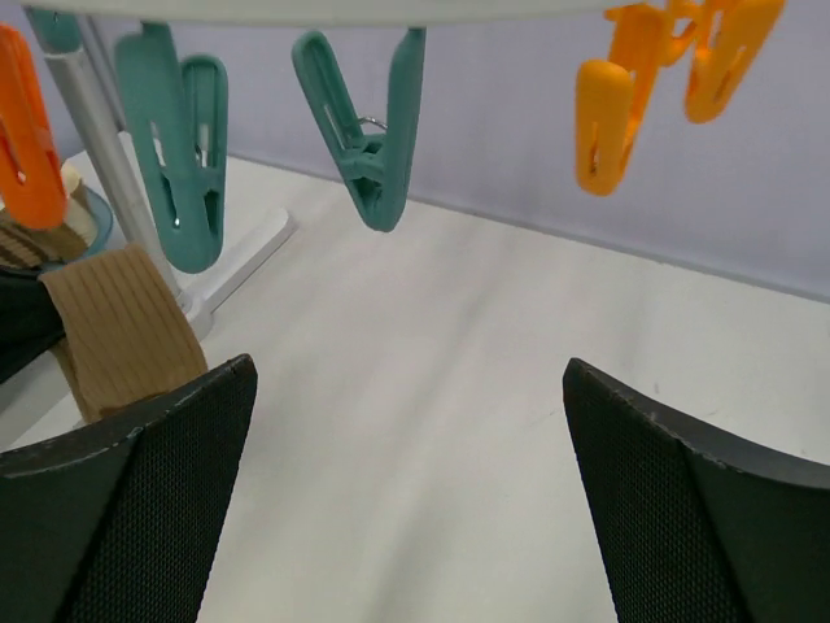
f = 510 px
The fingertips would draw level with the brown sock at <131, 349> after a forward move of 76mm.
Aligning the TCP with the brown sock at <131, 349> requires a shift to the left.
